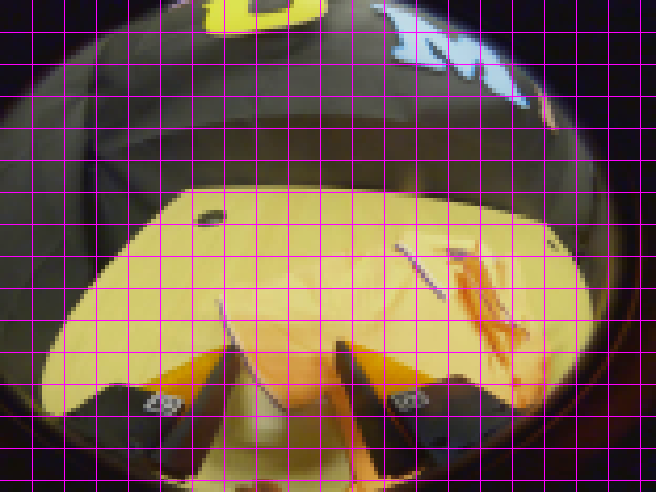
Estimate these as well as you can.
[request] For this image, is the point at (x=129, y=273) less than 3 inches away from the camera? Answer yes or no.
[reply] No.
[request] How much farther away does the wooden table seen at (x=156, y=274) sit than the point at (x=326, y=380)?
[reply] I'd say 3.0 inches.
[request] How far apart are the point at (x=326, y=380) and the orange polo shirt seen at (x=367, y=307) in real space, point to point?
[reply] I get 4.0 inches.
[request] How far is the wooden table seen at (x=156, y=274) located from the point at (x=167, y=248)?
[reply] My estimate is 2.4 inches.
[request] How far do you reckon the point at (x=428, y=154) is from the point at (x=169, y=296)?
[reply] Approximately 21.4 inches.
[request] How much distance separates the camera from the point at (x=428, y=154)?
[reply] 15.8 inches from the camera.
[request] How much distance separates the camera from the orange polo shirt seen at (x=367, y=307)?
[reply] It's 8.8 inches away.
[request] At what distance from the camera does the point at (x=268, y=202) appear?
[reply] Approximately 15.5 inches.
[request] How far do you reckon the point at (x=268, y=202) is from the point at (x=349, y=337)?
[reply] It's about 12.2 inches.
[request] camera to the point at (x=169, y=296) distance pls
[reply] It's about 7.9 inches away.
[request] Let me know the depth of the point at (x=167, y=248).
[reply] Roughly 10.5 inches from the viewpoint.
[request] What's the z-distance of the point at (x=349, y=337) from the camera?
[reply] 7.5 inches from the camera.
